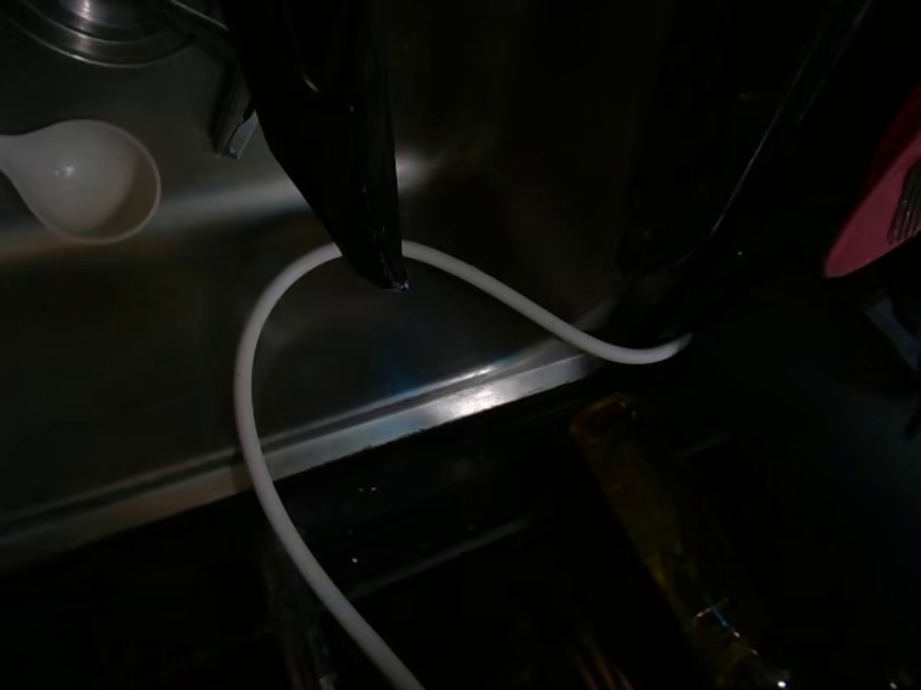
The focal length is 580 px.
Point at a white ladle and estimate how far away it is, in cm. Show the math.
Location: (81, 173)
Endpoints: (80, 120), (80, 240)
Size in pixels = 240 - 120 = 120 px
Physical size ≈ 7.4 cm
Depth = focal length * physical size / size in pixels = 580 * 7.4 / 120 = 35.8 cm
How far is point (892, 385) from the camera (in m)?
0.312
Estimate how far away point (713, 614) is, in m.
0.403
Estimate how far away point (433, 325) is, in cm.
39.9
